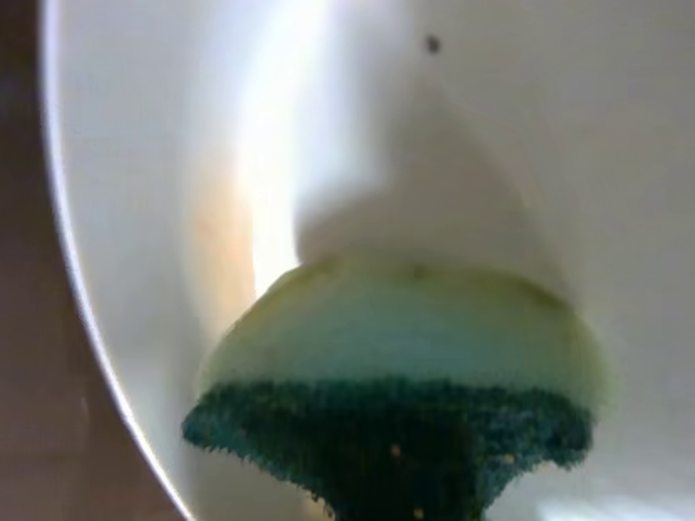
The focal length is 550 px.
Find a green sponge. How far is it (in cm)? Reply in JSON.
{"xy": [401, 379], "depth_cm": 7.4}
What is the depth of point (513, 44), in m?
0.08
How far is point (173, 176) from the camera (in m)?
0.09
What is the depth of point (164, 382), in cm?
9.8
